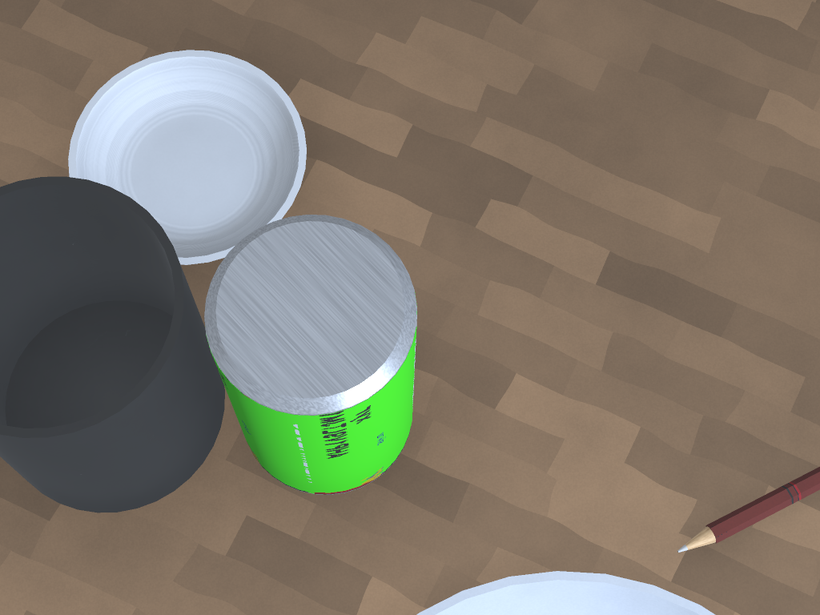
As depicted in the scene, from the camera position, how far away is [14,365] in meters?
0.544

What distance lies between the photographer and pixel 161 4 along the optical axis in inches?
23.84

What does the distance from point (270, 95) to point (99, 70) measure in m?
0.079

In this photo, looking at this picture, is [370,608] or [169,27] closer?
[370,608]

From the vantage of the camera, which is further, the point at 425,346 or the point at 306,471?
the point at 425,346

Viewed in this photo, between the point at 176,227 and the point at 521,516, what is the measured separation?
180 millimetres

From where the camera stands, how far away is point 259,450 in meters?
0.499

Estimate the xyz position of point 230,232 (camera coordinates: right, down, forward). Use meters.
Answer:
(-0.072, -0.030, 0.562)

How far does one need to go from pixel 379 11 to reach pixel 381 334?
8.86 inches

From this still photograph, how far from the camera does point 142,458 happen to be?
1.569 ft

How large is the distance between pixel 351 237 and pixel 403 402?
0.219ft

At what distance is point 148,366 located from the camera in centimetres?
54.6

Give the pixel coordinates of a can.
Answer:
(316, 350)

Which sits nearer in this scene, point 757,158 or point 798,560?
point 798,560

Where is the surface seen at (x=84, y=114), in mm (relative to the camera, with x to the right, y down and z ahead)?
(-132, -78, 567)

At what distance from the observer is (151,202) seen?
0.569m

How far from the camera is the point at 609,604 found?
48.4 cm

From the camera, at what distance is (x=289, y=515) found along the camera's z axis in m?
0.531
